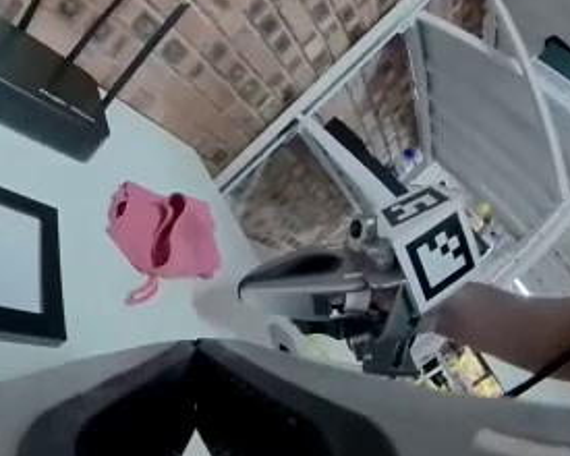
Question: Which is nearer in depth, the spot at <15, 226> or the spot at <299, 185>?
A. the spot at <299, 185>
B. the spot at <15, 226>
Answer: B.

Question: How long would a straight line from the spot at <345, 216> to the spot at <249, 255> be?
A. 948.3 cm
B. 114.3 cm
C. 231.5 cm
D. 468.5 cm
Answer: B.

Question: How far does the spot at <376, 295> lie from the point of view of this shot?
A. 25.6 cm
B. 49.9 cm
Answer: A.

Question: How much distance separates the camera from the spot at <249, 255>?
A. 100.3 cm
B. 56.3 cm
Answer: B.

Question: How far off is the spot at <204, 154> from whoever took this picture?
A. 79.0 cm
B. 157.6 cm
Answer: A.

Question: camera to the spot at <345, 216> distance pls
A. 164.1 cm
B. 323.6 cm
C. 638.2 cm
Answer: A.

